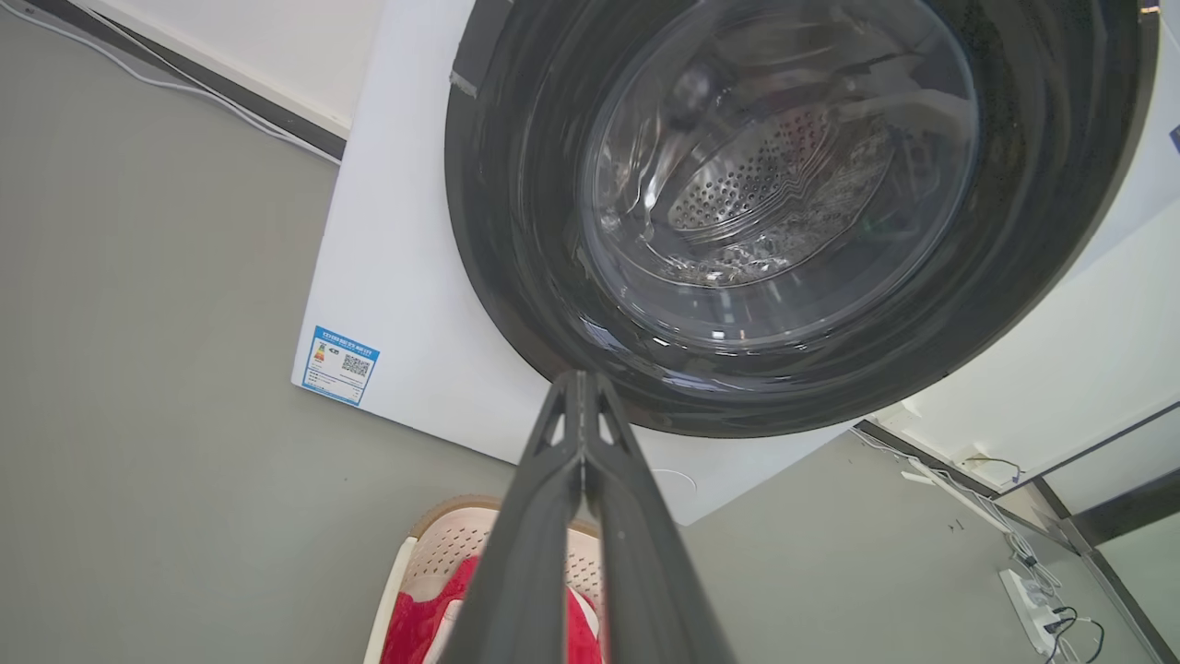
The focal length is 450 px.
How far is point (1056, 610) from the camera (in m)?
1.050
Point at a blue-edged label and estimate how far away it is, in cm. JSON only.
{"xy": [342, 361], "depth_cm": 47.0}
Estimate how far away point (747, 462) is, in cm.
57.1
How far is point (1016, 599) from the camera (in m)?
1.045
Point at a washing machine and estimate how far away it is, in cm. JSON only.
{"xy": [735, 201], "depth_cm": 38.8}
